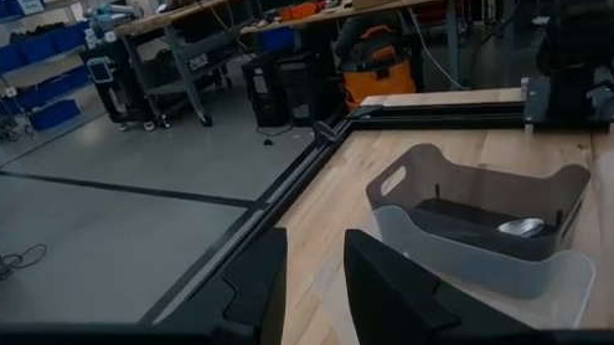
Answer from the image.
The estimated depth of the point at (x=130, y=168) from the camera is 3.23 m.
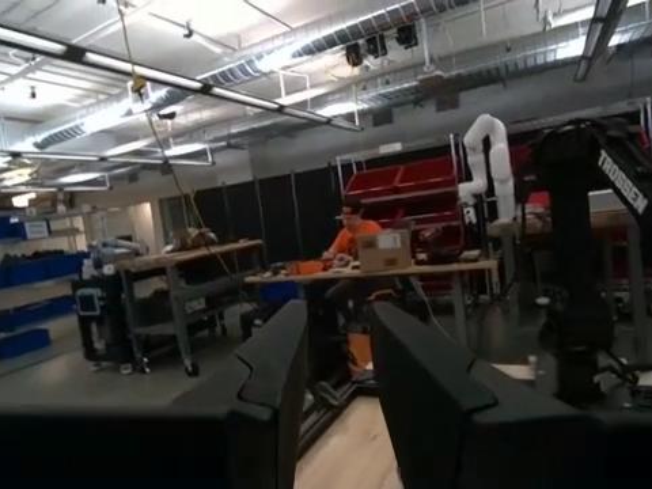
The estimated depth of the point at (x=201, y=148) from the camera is 5.45 m.
